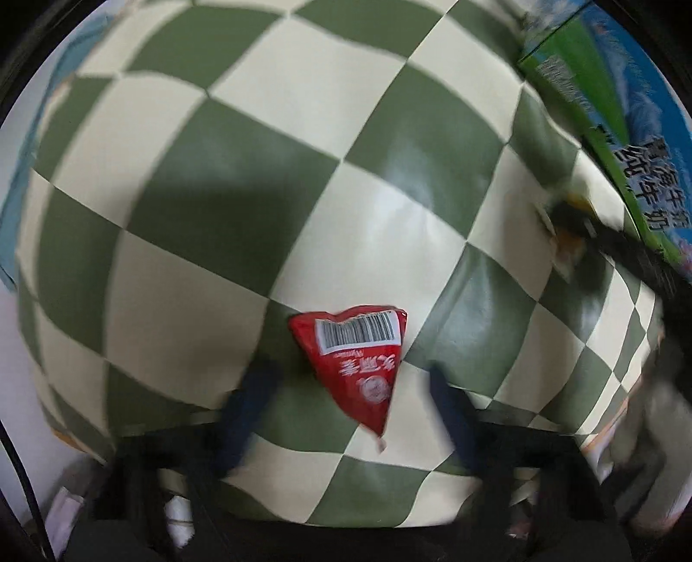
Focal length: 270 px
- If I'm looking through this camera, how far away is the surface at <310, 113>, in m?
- 0.112 m
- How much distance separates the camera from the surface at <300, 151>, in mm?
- 115 mm
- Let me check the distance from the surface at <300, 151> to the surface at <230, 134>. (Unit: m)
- 0.038 m
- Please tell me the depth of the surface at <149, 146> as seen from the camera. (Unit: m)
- 0.097 m
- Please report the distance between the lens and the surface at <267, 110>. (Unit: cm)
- 10.8 cm
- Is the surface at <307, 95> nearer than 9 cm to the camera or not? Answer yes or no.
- no
